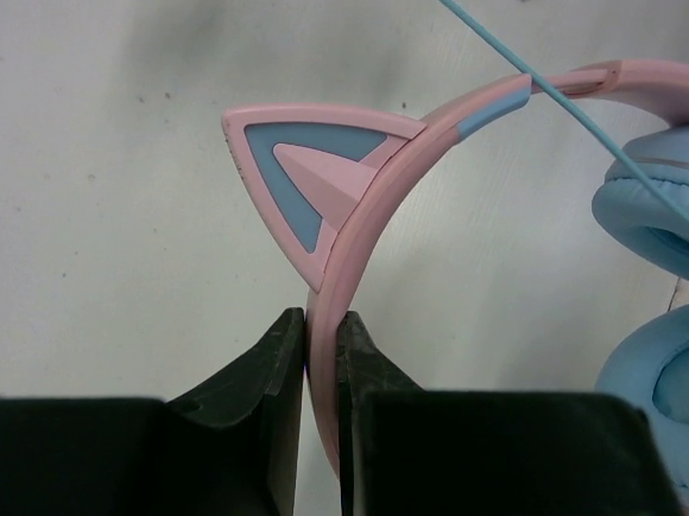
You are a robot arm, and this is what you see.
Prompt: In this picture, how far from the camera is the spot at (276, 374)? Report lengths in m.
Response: Roughly 0.093m from the viewpoint.

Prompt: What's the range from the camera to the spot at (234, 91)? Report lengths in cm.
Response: Looks like 43.5cm.

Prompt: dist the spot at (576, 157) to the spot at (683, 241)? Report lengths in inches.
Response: It comes to 11.3in.

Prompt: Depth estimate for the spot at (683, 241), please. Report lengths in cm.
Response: The camera is 15.3cm from the spot at (683, 241).

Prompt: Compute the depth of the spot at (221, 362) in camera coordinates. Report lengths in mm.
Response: Looks like 427mm.

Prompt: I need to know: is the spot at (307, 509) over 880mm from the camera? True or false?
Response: False.

